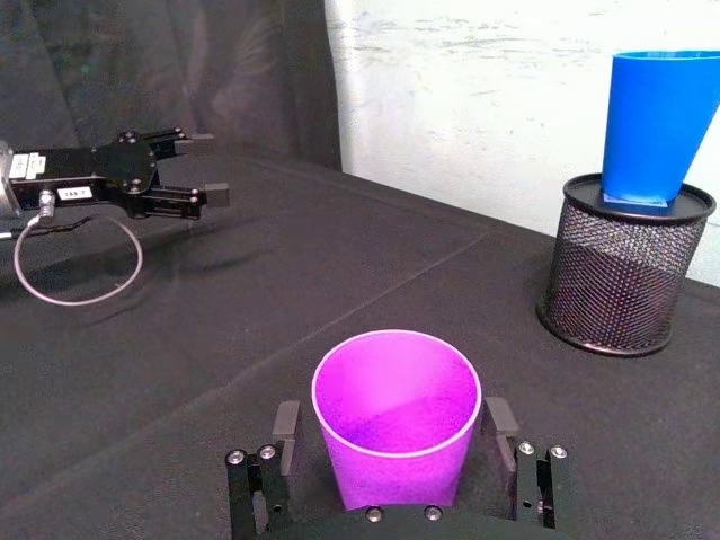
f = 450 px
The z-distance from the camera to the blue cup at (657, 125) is 0.248m.
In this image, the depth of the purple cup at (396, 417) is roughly 0.176m.
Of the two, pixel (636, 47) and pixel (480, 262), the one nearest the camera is pixel (480, 262).
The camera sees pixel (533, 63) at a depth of 0.668m.
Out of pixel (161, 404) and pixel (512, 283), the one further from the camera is pixel (512, 283).
